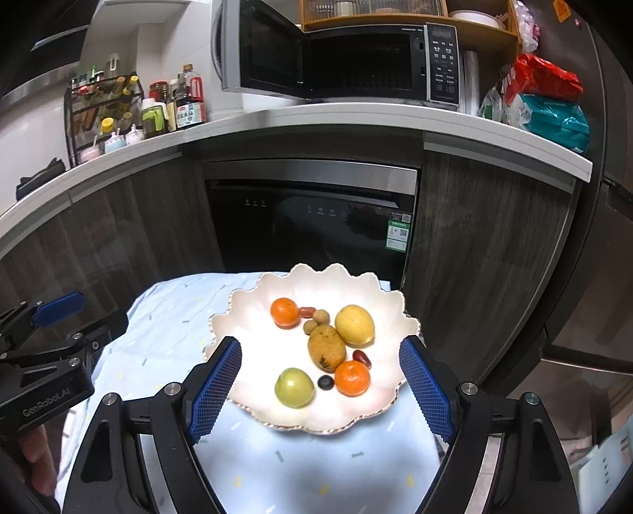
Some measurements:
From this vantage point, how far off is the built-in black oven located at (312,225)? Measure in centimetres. approx. 55.9 centimetres
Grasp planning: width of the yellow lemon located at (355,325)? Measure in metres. approx. 0.052 metres
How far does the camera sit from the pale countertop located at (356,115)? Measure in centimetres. approx. 35.0 centimetres
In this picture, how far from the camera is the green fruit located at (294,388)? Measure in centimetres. approx. 25.5 centimetres
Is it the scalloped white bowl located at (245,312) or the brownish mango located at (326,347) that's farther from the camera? the scalloped white bowl
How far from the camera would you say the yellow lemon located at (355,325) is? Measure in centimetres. approx. 32.2 centimetres
